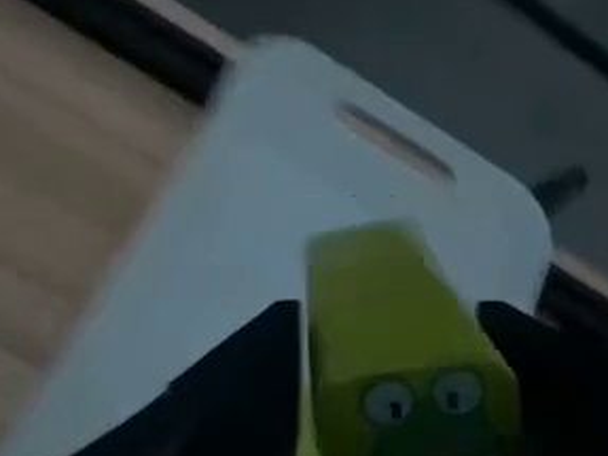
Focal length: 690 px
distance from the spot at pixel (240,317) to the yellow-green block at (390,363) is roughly 18.2 cm
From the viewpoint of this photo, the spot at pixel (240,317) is 26.0 cm away.
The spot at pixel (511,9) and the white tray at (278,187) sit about 144.8 cm from each other.
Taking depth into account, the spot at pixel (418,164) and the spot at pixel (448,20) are 130.0 cm apart.
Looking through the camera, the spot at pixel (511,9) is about 154.3 cm away.
